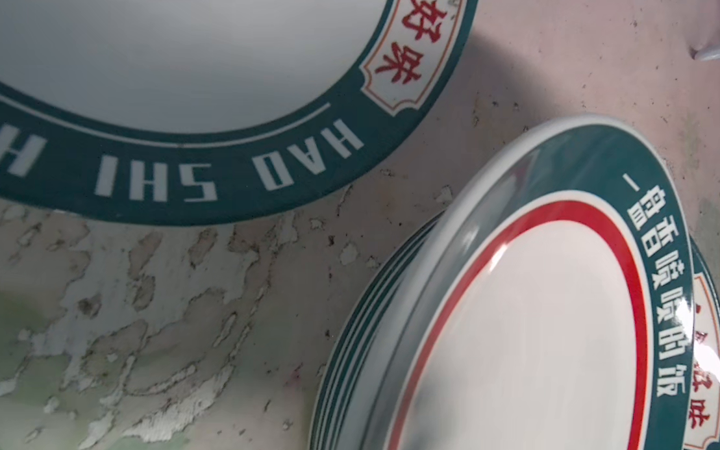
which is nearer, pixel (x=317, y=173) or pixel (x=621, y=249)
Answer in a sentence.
Checking pixel (x=317, y=173) against pixel (x=621, y=249), the one with less depth is pixel (x=317, y=173).

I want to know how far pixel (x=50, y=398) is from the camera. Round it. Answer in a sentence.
From the look of it, pixel (x=50, y=398) is 5 inches from the camera.

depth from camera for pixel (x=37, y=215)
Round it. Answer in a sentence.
The distance between the camera and pixel (x=37, y=215) comes out to 6 inches.

